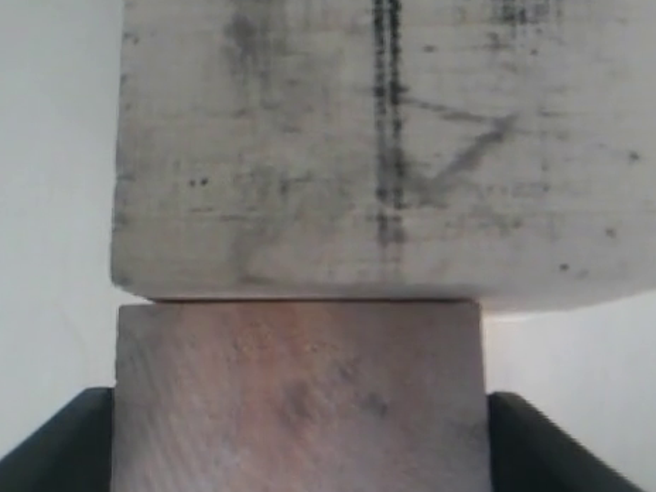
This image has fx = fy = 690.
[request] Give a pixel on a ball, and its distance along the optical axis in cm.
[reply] I don't see a ball.
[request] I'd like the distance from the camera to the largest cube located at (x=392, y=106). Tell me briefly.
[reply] Close to 10.0 cm.
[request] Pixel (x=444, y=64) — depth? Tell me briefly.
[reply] 10.1 cm from the camera.
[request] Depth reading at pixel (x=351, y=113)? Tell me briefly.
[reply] 10.0 cm or so.
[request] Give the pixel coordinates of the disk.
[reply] I don't see any disk in this image.
